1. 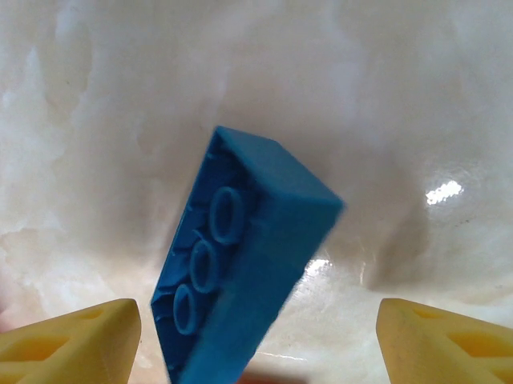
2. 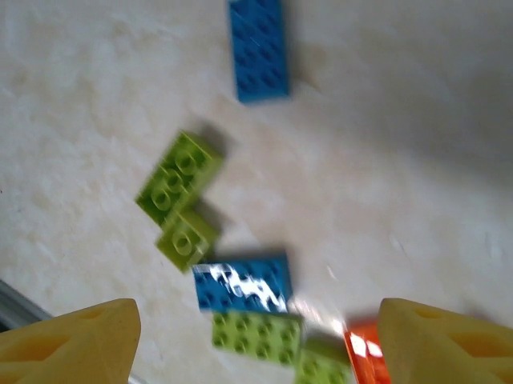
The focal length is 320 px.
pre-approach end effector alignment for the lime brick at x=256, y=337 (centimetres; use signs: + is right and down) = 0.0, 10.8
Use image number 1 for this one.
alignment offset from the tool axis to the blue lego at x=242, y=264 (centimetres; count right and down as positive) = -0.4, -3.2
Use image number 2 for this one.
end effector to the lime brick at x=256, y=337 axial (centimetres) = 8.2
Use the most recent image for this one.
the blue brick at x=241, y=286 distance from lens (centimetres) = 20.7
